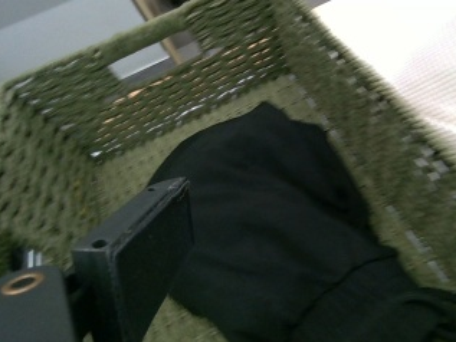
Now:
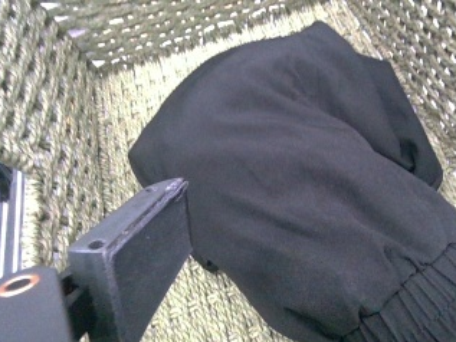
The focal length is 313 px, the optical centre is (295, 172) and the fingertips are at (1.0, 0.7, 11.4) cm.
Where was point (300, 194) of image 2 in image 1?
[243, 244]
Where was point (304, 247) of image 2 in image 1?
[244, 283]
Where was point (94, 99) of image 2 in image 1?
[94, 184]
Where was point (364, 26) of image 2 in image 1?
[308, 94]
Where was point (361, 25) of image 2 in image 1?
[306, 93]
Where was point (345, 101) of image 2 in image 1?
[287, 163]
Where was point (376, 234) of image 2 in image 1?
[296, 266]
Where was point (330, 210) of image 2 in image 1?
[264, 253]
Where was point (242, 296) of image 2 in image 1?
[221, 333]
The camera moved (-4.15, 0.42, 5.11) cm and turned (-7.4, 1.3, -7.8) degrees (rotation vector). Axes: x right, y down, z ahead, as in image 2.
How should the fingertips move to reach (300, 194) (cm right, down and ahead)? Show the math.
Match in image 1: (243, 244)
Lens distortion: small
Corrected for the turn = (243, 244) rotated by (7.4, -1.3, 7.8) degrees = (230, 195)
Disparity in x = 230 - 300 = -70 px
Pixels from centre = 230 - 295 = -65 px
Depth = (focal length * move right - pixels from centre * move ahead) / disparity = (313 * (-4.15) - (-65) * 5.11) / (-70) = (-1298.95 - (-332.15)) / (-70) = -966.8 / (-70) = 13.8 cm
Right of the camera = (x - centre x) * depth / focal length = (300 - 295) * 13.8 / 313 = 0.2 cm
Down from the camera = (y - centre y) * depth / focal length = (194 - 172) * 13.8 / 313 = 1.0 cm
Offset = (right, down, depth) - fingertips = (0.2, 1.0, 13.8) - (1.0, 0.7, 11.4) = (-0.8, 0.3, 2.4) cm
Between the fingers? no
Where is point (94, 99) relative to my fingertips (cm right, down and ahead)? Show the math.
Match in image 1: (94, 184)
Lens distortion: small
Corrected for the turn = (94, 184) rotated by (7.4, -1.3, 7.8) degrees = (85, 115)
Disparity in y = 115 - 99 = 16 px
Pixels from centre = 115 - 172 = -57 px
Depth = (focal length * move down - pixels from centre * move ahead) / disparity = (313 * 0.42 - (-57) * 5.11) / 16 = (131.46 - (-291.27)) / 16 = 422.73 / 16 = 26.4 cm
Right of the camera ≈ -17.1 cm
Down from the camera ≈ -6.2 cm
Offset = (right, down, depth) - fingertips = (-17.1, -6.2, 26.4) - (1.0, 0.7, 11.4) = (-18.1, -6.9, 15.0) cm
Between the fingers? no
